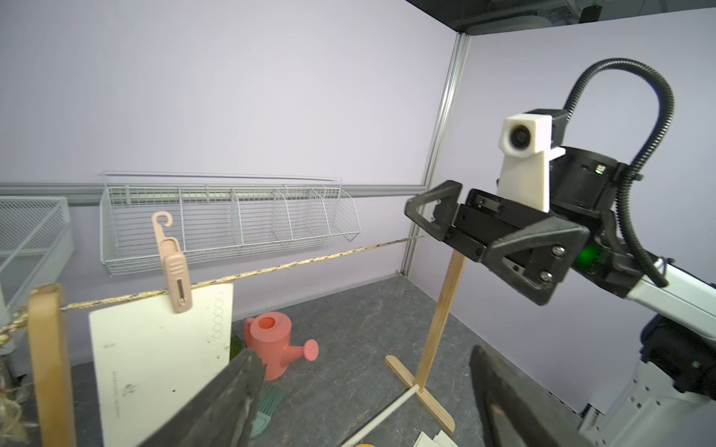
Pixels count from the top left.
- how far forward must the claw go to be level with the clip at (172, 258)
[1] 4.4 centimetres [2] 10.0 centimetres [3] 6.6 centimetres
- 2
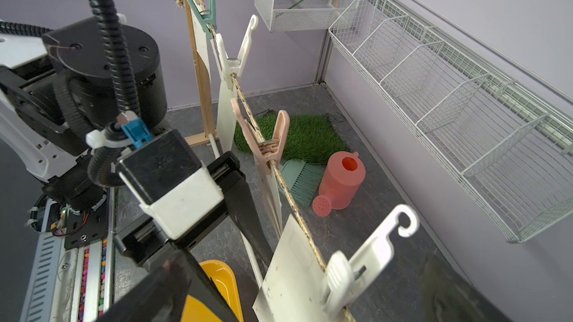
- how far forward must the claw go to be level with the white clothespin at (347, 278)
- 0.8 centimetres
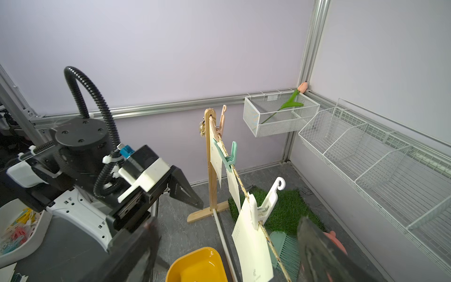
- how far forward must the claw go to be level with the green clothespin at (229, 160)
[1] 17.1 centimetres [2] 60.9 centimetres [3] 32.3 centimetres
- 1
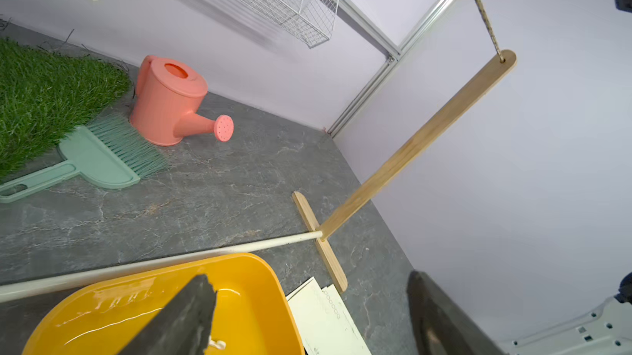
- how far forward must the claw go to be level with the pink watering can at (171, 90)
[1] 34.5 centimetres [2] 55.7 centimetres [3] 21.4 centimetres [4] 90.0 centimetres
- 1
